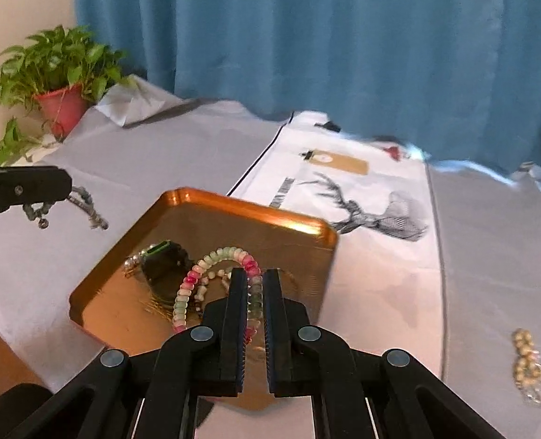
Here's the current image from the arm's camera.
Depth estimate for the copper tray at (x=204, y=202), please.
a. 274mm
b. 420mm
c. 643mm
b
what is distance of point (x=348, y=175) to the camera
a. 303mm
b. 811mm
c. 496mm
c
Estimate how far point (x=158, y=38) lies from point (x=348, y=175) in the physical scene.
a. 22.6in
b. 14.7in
a
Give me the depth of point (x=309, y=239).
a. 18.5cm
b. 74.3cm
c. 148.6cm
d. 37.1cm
d
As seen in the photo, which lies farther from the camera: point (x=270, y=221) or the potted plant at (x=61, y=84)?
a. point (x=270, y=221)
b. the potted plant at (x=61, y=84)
b
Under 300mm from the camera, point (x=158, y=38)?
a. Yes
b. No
b
